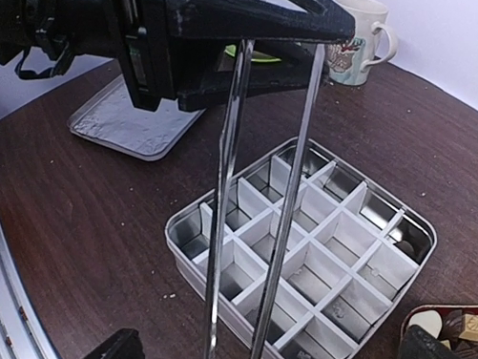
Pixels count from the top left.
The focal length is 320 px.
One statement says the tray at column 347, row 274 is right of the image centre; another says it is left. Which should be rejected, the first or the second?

The second.

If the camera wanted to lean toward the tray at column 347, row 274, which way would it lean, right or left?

Right.

